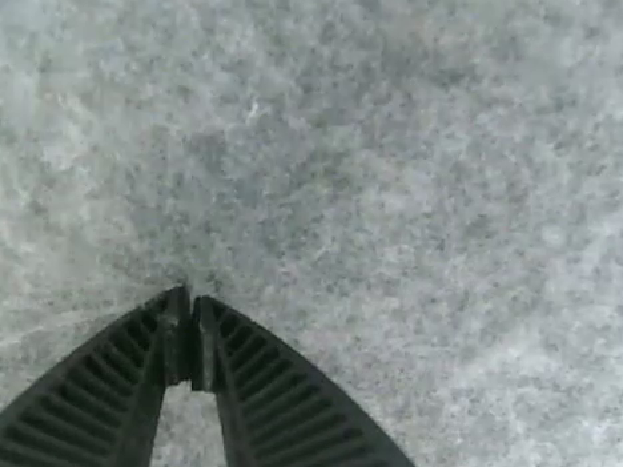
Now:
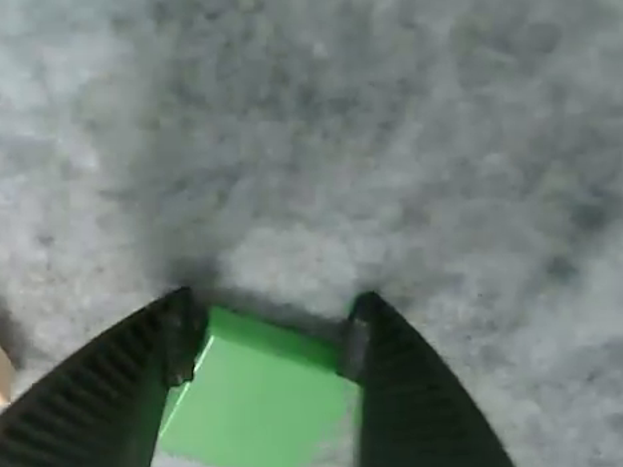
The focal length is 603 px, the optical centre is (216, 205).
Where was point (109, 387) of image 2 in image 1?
on the gripper
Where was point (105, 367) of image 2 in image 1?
on the gripper
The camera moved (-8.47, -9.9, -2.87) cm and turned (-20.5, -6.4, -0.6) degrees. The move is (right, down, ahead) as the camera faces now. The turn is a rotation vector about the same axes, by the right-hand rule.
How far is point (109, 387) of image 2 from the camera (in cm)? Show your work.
Match in image 1: it moves with the camera, so can't triangulate
Estimated depth ~ 9.8 cm
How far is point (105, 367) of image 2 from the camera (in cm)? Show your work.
Match in image 1: it moves with the camera, so can't triangulate
Estimated depth ~ 10.1 cm
